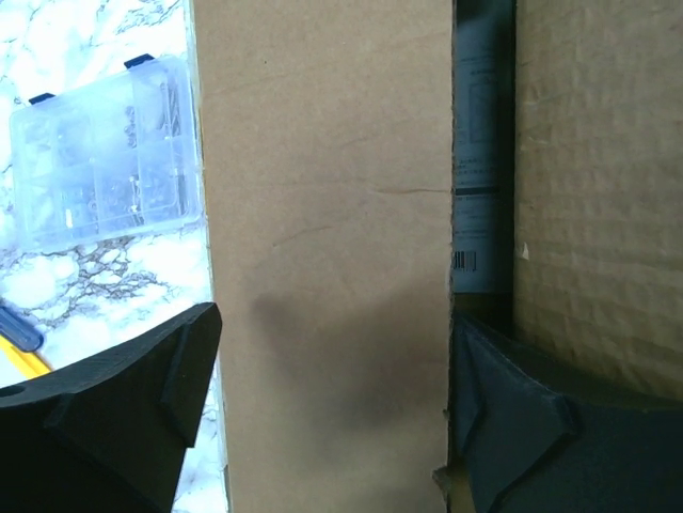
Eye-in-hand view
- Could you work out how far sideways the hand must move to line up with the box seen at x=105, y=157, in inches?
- Roughly 8.7 in left.
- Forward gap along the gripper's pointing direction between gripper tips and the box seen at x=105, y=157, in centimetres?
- Around 24.9 cm forward.
